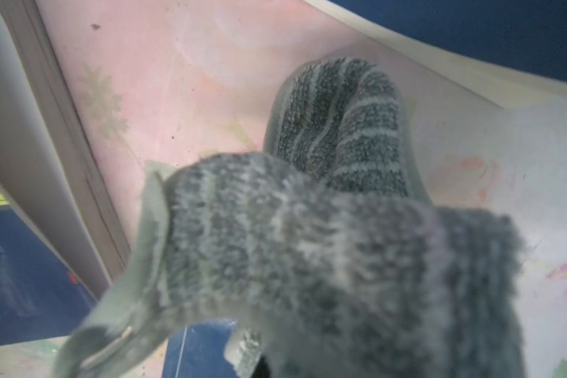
Q: What is the projected distance from the fingertips to the book at (x=524, y=31) along the approach direction?
1. 4.4 cm 2. 13.8 cm 3. 7.8 cm 4. 24.3 cm
A: 1
Q: Say whether the arm needs to shift left or right to align with the book at (x=524, y=31).
1. left 2. right
A: 2
Q: In the wrist-mounted camera's picture, how far above or below the tool's aim does the book at (x=524, y=31) appear?
1. down 9.4 cm 2. up 9.4 cm
A: 2
